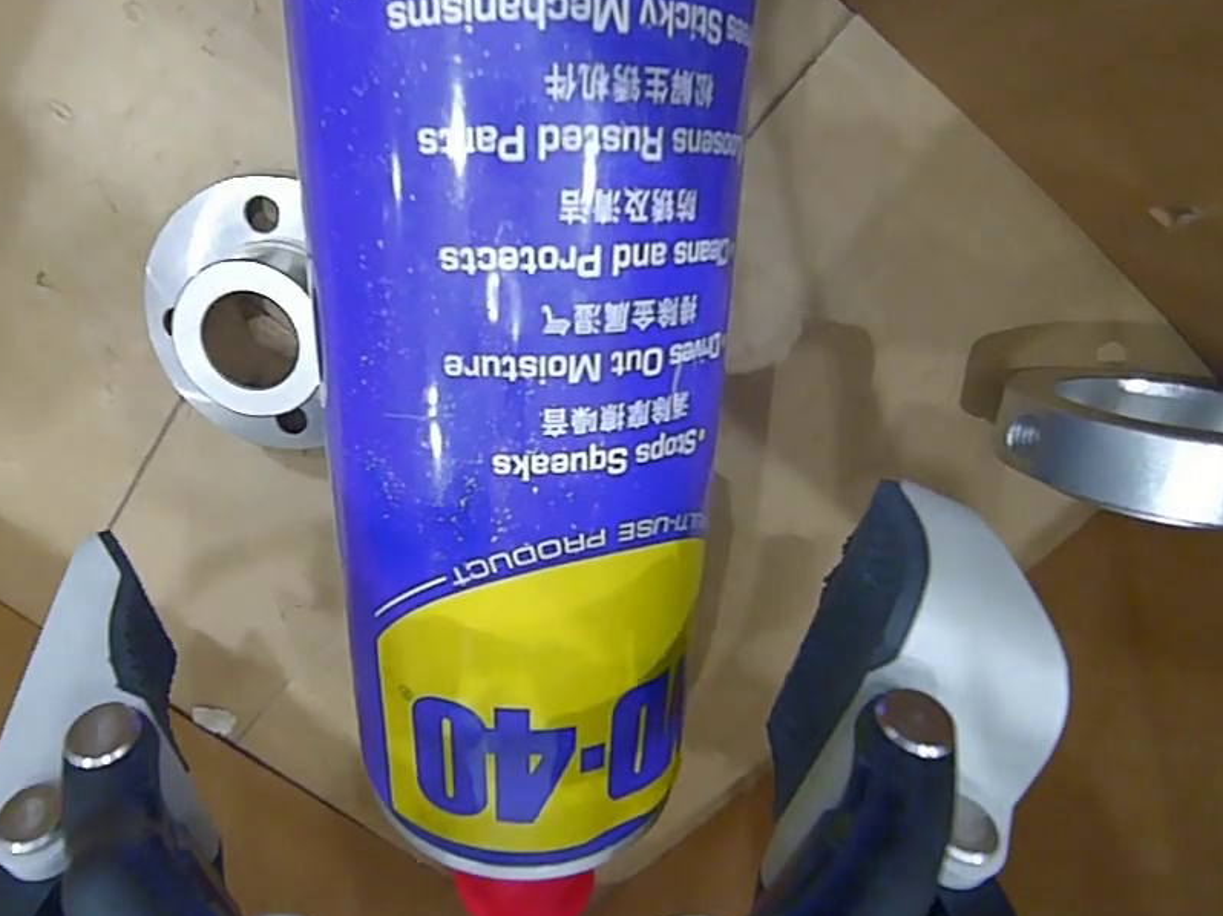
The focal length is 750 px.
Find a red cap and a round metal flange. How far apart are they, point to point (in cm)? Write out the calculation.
Red cap: pixel (535, 910), depth: about 14.0 cm
Round metal flange: pixel (229, 308), depth: about 14.9 cm
Gap across the image: about 13.1 cm
Depth gap = 14.9 - 14.0 = 0.9 cm
Total distance = sqrt(gap across the image^2 + depth gap^2) = sqrt(13.1^2 + 0.9^2) = 13.1 cm
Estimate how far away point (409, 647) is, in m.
0.11
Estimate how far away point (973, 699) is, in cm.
7.8
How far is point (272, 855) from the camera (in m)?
0.19
